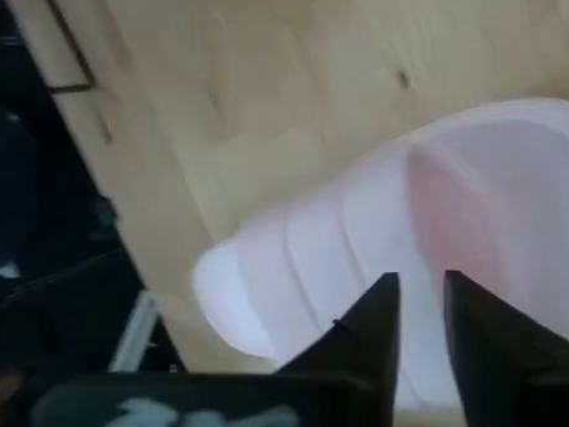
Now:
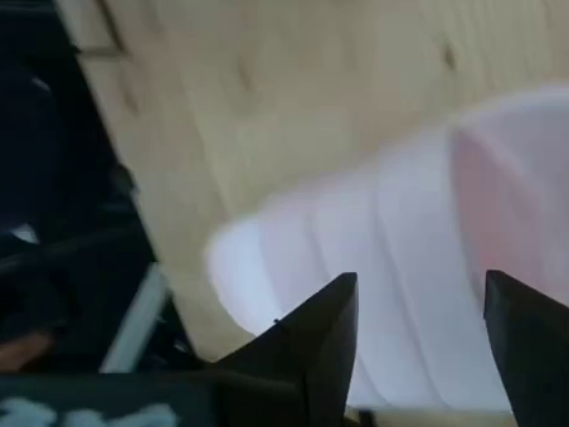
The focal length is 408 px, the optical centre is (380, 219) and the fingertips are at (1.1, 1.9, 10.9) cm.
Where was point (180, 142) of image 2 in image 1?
[158, 170]
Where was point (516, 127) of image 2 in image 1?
[466, 143]
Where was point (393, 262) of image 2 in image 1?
[361, 270]
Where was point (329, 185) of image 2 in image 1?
[302, 203]
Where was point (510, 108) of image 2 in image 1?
[461, 126]
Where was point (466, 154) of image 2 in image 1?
[422, 168]
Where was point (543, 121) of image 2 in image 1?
[487, 137]
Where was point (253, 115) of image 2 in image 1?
[226, 139]
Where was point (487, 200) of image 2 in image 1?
[448, 211]
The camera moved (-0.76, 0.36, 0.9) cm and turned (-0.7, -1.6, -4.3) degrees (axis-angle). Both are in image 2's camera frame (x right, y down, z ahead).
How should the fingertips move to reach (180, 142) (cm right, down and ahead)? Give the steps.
Same point in image 1: (158, 170)
Lens distortion: small
Corrected for the turn = (158, 170) rotated by (0.7, 1.6, 4.3) degrees = (177, 150)
Disparity in y = 150 − 142 = 8 px, too small to triangulate
Depth ≈ 30.1 cm
Right of the camera = (x − centre x) × depth ÷ focal length = (180 − 380) × 30.1 ÷ 408 = -14.8 cm
Down from the camera = (y − centre y) × depth ÷ focal length = (142 − 219) × 30.1 ÷ 408 = -5.7 cm
Offset = (right, down, depth) − fingertips = (-14.8, -5.7, 30.1) − (1.1, 1.9, 10.9) = (-15.9, -7.6, 19.2) cm
Would closing now pinch that exact spot? no
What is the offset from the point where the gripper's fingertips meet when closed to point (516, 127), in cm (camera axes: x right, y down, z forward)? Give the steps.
Same point in image 1: (466, 143)
Lens distortion: small
Corrected for the turn = (466, 143) rotated by (0.7, 1.6, 4.3) degrees = (484, 144)
Disparity in x = 484 − 516 = -32 px
Pixels from centre = 484 − 380 = 104 px
Depth = (focal length × move right − pixels from centre × move ahead) ÷ disparity = (408 × (-0.76) − 104 × 0.9) ÷ (-32) = (-310.08 − 93.6) ÷ (-32) = -403.68 ÷ (-32) = 12.6 cm
Right of the camera = (x − centre x) × depth ÷ focal length = (516 − 380) × 12.6 ÷ 408 = 4.2 cm
Down from the camera = (y − centre y) × depth ÷ focal length = (127 − 219) × 12.6 ÷ 408 = -2.8 cm
Offset = (right, down, depth) − fingertips = (4.2, -2.8, 12.6) − (1.1, 1.9, 10.9) = (3.1, -4.7, 1.7) cm
Would closing now pinch that exact spot? no
